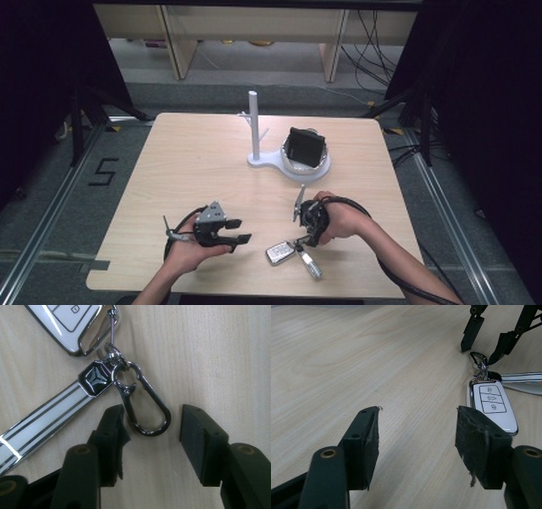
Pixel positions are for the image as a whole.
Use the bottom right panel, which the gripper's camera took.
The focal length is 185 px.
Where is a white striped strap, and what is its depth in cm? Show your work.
Pixel: (534, 384)
Edges: (533, 372), (533, 394)
Size in the image = 394 - 372 = 22 px
Actual size: about 2.6 cm
Distance = focal length * actual size / size in the image = 185 * 2.6 / 22 = 21.9 cm
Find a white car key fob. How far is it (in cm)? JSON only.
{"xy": [492, 404], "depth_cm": 16.4}
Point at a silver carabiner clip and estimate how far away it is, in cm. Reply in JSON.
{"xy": [479, 358], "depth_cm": 22.7}
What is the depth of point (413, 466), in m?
0.135
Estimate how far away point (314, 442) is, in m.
0.131
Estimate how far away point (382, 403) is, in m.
0.163
